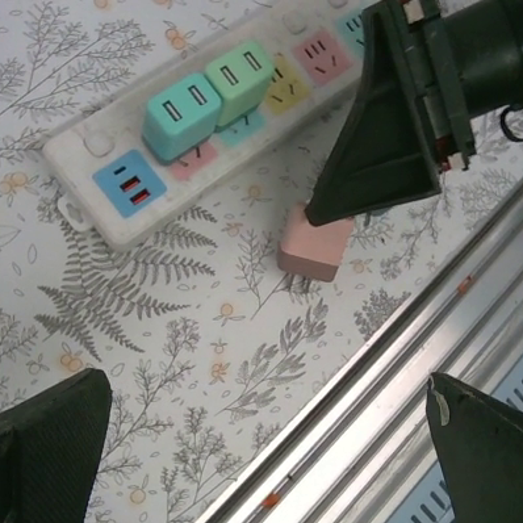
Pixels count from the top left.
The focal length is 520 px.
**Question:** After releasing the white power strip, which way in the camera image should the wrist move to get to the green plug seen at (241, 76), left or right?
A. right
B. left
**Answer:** A. right

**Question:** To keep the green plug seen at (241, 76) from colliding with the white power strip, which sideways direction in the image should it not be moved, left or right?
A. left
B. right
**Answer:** A. left

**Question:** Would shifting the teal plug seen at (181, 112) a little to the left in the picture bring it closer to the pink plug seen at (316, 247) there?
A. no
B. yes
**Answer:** A. no

